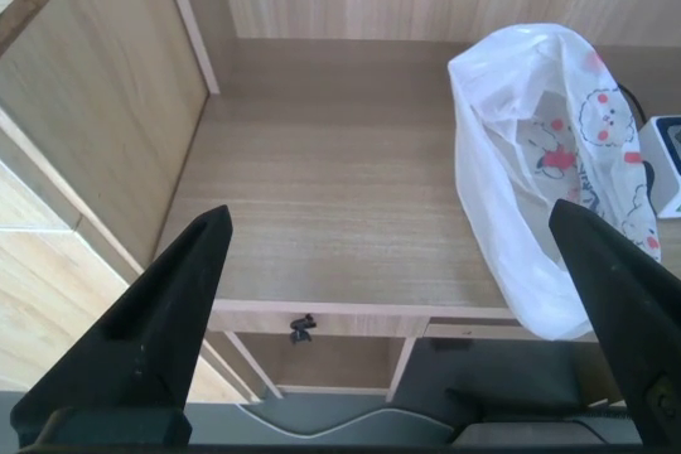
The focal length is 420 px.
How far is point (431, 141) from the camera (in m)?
0.542
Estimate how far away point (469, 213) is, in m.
0.448
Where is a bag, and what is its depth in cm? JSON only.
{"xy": [547, 143], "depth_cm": 53.0}
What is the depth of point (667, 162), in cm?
45.2
